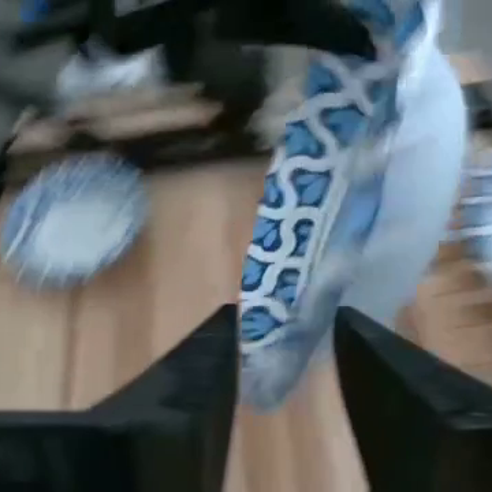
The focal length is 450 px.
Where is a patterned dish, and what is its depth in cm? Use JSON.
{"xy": [75, 213], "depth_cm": 58.0}
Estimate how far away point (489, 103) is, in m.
0.610
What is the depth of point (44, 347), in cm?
49.2
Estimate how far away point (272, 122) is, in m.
0.622
